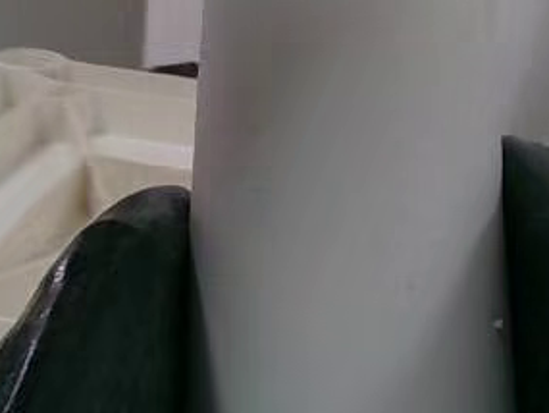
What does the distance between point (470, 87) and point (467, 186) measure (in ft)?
0.033

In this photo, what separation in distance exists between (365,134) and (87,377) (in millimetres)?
34

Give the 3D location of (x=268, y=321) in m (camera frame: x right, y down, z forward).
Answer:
(-0.001, 0.011, 0.074)

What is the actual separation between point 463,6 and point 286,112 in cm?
2.1

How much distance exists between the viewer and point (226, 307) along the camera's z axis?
0.248ft

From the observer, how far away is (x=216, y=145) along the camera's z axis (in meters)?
0.081

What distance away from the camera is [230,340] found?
0.075 meters

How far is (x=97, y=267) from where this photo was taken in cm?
7.2

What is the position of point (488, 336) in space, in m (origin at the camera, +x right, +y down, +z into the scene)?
(0.021, 0.013, 0.078)

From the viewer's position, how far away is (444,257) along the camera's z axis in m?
0.077

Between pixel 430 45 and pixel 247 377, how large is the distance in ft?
0.121

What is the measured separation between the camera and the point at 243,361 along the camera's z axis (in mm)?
75

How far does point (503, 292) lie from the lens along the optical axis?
0.262ft

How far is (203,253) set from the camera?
79 millimetres

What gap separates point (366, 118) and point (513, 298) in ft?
0.078

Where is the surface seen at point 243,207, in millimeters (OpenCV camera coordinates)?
(-3, 0, 77)

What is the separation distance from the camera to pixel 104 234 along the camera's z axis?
77 mm

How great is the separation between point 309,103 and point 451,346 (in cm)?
2.7
